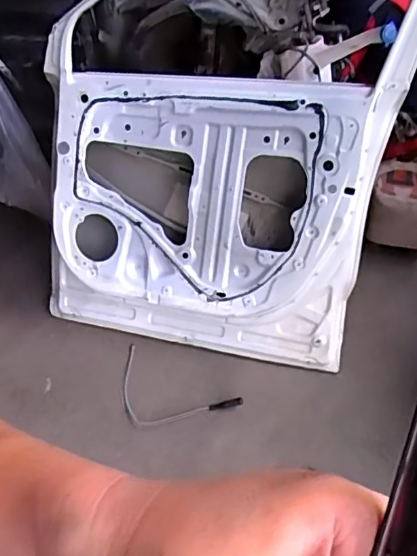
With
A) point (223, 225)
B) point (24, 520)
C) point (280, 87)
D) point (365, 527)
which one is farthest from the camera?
point (223, 225)

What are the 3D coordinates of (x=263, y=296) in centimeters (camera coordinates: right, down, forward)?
(16.5, 5.4, 154.9)

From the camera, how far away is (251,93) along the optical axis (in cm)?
140.7

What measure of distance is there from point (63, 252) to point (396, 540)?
162.3 cm

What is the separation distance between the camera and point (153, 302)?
1.645 m

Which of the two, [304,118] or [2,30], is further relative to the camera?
[2,30]

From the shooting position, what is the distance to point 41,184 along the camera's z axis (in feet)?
6.289

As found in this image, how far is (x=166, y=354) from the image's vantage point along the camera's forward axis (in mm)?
1756

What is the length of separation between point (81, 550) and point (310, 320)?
56.17 inches

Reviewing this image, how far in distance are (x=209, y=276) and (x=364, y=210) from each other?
50.1cm

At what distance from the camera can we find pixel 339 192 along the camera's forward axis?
1391mm

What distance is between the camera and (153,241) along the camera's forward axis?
1.603m

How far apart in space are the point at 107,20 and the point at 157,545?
164.5cm

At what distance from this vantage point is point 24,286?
197.7 cm

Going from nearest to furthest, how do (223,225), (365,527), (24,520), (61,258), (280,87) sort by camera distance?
(365,527) → (24,520) → (280,87) → (223,225) → (61,258)

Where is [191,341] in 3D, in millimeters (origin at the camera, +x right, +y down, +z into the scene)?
(-55, 209, 1721)

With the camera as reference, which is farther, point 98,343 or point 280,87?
point 98,343

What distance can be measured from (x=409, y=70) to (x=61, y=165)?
3.403ft

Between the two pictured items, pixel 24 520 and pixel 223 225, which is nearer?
pixel 24 520

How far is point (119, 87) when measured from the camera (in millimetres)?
1493

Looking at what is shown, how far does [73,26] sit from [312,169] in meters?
0.785

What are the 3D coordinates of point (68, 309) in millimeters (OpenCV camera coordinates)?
(-490, 111, 1827)

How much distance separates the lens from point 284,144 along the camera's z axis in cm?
142.7
